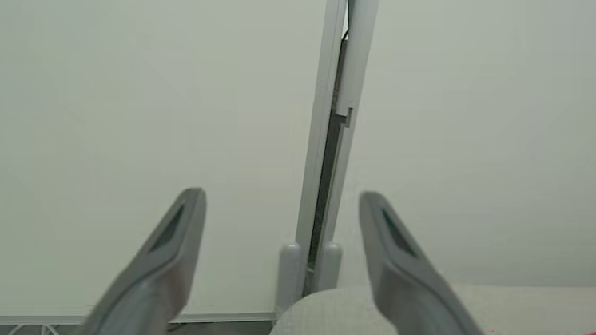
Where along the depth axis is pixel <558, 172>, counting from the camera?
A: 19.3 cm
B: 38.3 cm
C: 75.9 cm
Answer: C
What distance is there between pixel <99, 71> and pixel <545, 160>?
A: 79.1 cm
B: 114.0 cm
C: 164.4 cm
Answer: A
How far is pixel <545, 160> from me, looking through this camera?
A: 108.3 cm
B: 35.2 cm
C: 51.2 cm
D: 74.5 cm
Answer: D
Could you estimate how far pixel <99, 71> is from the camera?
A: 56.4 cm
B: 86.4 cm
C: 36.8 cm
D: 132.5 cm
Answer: A
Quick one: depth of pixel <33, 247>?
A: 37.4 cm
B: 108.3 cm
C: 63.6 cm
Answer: C
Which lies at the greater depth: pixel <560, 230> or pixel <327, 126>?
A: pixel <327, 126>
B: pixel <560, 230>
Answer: B
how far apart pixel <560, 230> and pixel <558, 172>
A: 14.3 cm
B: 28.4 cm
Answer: A
